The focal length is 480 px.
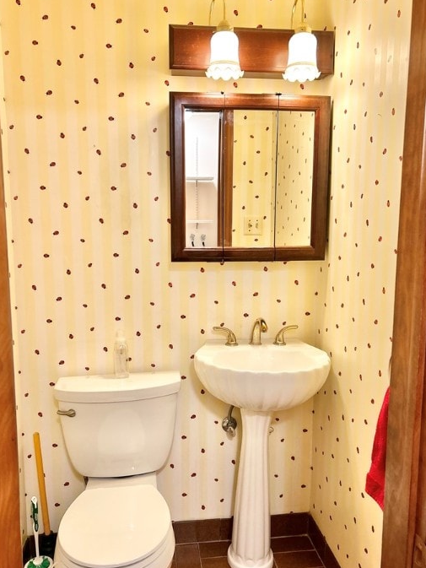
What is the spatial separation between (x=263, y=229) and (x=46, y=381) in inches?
43.5

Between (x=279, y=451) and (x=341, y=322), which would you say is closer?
(x=341, y=322)

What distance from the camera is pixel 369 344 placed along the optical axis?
1639 mm

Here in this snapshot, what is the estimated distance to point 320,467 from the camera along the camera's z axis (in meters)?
2.13

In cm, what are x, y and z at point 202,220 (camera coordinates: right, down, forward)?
(-4, -26, 197)

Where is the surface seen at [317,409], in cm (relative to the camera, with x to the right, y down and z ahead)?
(47, 56, 216)

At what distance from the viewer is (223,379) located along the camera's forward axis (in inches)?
69.9

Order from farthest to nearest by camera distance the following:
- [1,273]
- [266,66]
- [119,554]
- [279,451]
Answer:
1. [279,451]
2. [266,66]
3. [119,554]
4. [1,273]

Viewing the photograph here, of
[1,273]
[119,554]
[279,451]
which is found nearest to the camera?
[1,273]

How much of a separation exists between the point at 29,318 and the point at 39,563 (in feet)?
3.14

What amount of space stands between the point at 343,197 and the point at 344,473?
1.07m

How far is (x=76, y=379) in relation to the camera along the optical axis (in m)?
1.97

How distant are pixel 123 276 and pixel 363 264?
3.16 feet

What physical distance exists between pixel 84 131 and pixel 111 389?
1025mm

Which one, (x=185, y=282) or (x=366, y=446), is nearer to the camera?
(x=366, y=446)

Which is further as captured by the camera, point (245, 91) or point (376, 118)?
point (245, 91)

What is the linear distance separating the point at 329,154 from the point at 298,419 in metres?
1.18

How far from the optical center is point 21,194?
1.92 metres

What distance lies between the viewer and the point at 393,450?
79 centimetres

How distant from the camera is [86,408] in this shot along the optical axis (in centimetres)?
188

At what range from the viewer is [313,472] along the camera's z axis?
223 centimetres

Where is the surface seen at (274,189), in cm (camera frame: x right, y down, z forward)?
(26, -40, 202)

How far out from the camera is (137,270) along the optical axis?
2.02 metres
